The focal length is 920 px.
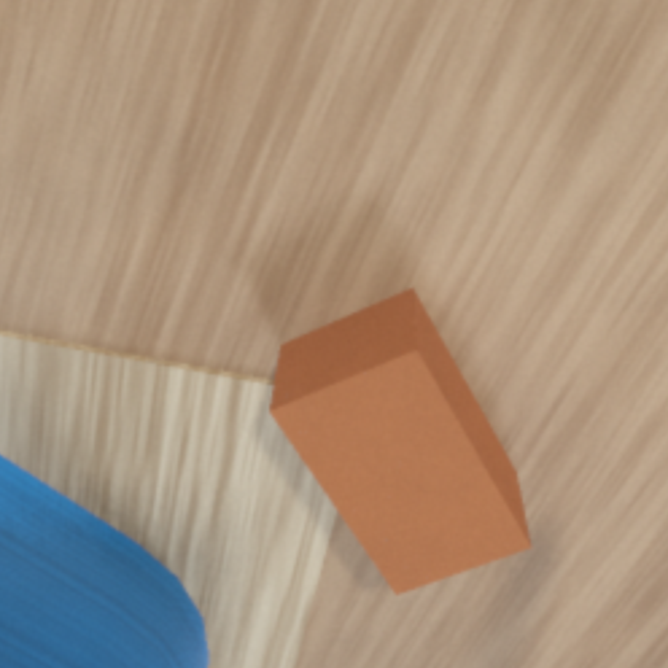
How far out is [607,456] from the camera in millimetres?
182

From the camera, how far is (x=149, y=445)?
183 millimetres

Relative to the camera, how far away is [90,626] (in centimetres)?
17.6

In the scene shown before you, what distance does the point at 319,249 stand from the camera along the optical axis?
16.0 centimetres

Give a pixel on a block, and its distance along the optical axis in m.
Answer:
[399, 443], 0.156 m

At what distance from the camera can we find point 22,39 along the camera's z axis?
0.142 metres

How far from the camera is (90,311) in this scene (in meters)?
0.169

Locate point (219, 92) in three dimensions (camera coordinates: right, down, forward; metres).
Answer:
(-0.018, -0.039, 0.145)

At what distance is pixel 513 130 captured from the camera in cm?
14.6

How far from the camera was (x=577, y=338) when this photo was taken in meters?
0.167
